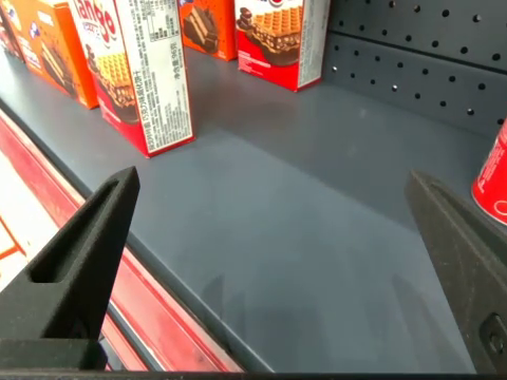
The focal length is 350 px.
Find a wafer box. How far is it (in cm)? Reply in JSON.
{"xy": [280, 25], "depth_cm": 39.3}
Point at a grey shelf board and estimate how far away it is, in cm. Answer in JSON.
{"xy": [276, 236], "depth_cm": 24.8}
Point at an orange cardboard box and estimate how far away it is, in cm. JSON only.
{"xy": [41, 19], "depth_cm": 34.7}
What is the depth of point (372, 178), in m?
0.293
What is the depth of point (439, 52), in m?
0.350
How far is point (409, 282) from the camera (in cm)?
21.9
